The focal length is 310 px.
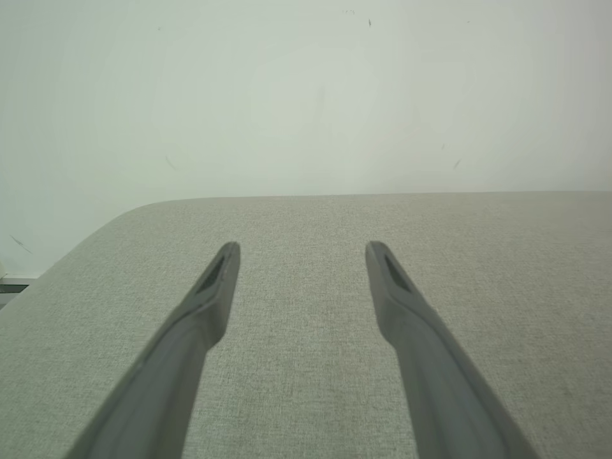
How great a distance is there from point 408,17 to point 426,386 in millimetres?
626

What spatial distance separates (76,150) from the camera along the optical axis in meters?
0.647

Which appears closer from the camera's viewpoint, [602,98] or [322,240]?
[322,240]

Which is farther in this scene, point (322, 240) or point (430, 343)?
point (322, 240)

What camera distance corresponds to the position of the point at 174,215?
18.10 inches

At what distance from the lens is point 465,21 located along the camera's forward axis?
53.0 centimetres

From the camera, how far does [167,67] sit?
0.575 meters

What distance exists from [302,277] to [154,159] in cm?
51.4

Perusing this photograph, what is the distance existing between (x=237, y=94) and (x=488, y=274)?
52.2 centimetres

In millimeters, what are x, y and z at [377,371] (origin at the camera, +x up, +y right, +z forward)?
(-99, 50, 213)

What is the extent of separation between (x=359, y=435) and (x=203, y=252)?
0.246m

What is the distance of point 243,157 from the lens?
0.647 m

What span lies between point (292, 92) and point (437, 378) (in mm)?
600

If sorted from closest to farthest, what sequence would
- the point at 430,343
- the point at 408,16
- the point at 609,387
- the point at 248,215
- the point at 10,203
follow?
the point at 430,343
the point at 609,387
the point at 248,215
the point at 408,16
the point at 10,203

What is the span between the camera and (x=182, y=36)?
1.815 feet

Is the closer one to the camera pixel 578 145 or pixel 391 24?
pixel 391 24

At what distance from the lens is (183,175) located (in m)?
0.666

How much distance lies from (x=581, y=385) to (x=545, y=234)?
0.662ft

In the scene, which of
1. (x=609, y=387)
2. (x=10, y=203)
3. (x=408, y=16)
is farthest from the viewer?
(x=10, y=203)

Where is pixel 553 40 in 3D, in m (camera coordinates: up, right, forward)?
(0.328, 0.427, 0.536)

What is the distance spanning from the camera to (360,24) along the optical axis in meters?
0.539

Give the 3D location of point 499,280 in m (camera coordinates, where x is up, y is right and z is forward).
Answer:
(-0.047, 0.177, 0.283)

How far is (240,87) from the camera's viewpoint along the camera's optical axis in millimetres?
588
